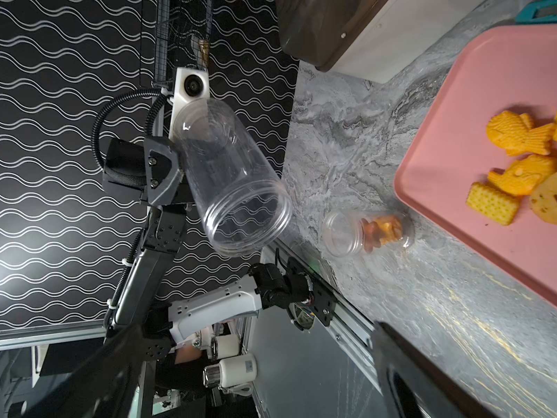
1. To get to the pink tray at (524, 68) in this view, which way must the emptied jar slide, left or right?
right
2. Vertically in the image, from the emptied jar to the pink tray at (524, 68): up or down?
up
